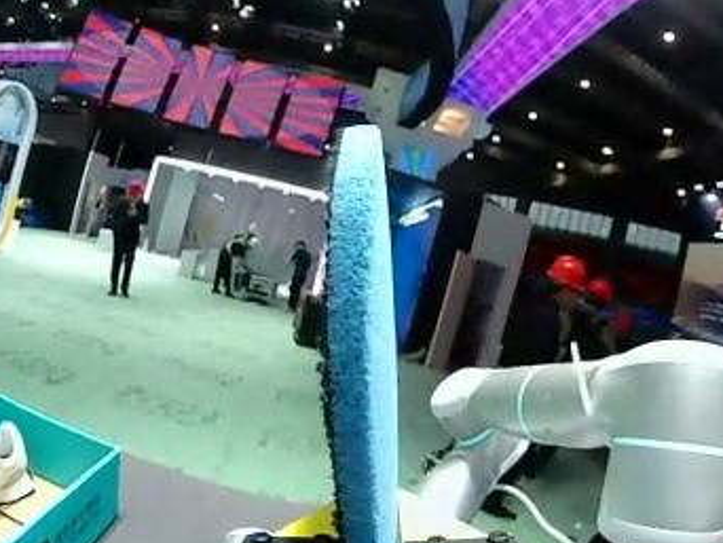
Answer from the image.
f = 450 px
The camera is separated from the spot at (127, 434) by 2.32 m.
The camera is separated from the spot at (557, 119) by 6.14 m.
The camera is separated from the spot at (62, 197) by 6.43 m.
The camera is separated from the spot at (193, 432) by 2.66 m.
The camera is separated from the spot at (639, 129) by 5.41 m.
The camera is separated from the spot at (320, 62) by 6.89 m.
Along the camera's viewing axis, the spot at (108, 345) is 3.68 m out.
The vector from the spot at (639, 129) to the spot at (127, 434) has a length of 6.96 m.
